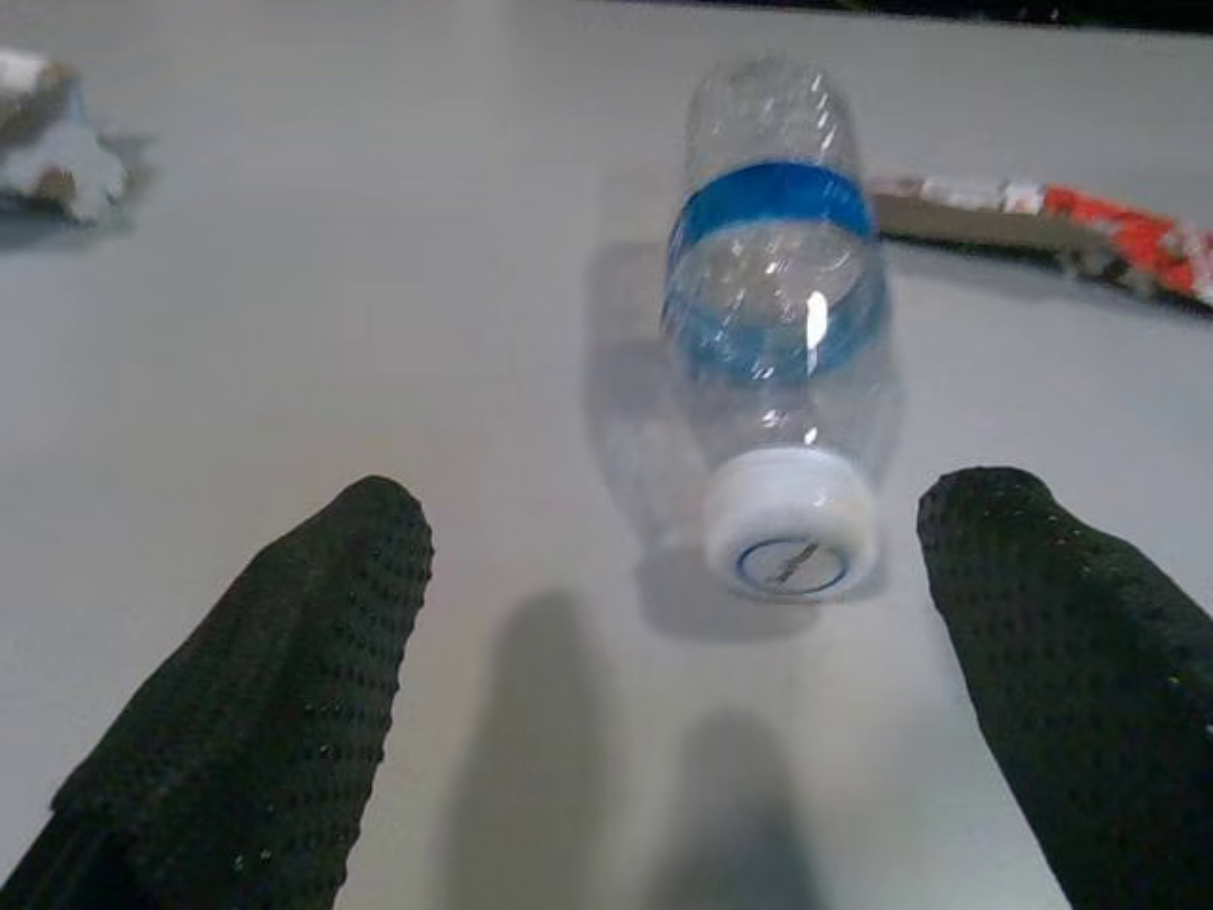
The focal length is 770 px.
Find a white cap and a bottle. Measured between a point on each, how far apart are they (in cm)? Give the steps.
White cap: at (789, 510), depth ≈ 12.1 cm
Bottle: at (778, 298), depth ≈ 15.4 cm
Difference across the image ≈ 4.0 cm
Depth difference = 15.4 - 12.1 = 3.3 cm
Straight-line distance = sqrt(difference across the image^2 + depth difference^2) = sqrt(4.0^2 + 3.3^2) = 5.2 cm
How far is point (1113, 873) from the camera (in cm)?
6.4
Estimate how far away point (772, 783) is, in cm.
11.6
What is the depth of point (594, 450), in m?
0.171
